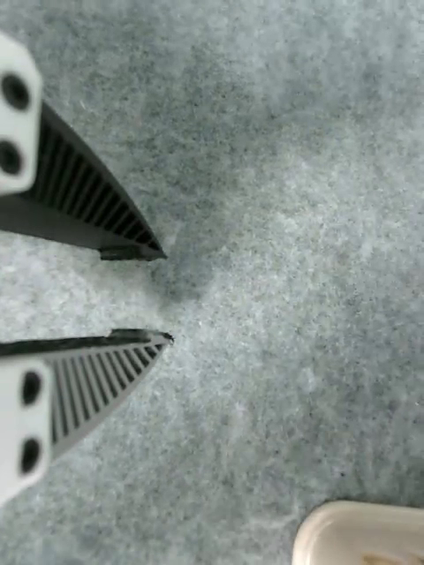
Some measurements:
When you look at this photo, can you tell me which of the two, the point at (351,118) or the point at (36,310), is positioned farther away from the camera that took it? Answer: The point at (351,118)
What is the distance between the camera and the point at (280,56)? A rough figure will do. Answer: 17 cm
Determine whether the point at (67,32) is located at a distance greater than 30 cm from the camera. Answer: No
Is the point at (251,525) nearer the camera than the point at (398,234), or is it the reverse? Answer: The point at (251,525)
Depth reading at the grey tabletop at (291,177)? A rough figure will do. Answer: 16 cm
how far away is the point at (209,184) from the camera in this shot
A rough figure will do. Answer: 16 cm
